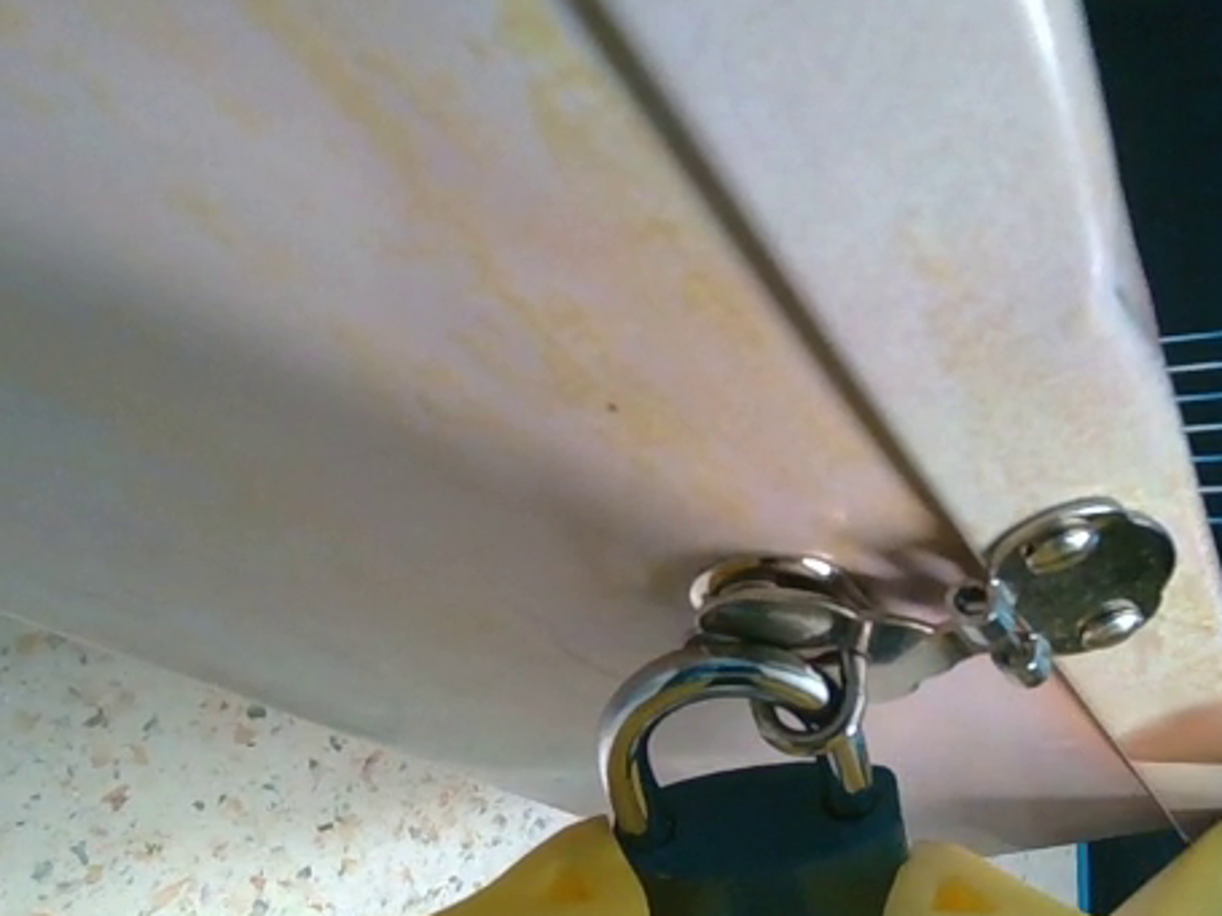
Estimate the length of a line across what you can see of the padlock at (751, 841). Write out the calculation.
Physical span ≈ 2.2 cm
Edge pixels: (632, 864), (899, 814)
Span in pixels = √((899 − 632)² + (864 − 814)²) = 272 px
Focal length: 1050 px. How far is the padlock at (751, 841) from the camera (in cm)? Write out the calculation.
Distance = focal length × physical span ÷ span in pixels = 1050 × 2.2 ÷ 272 = 8.5 cm
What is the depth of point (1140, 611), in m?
0.07
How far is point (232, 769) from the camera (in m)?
0.14
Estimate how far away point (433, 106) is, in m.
0.04
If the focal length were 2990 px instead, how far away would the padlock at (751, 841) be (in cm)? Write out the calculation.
Distance = focal length × physical span ÷ span in pixels = 2990 × 2.2 ÷ 272 = 24.2 cm
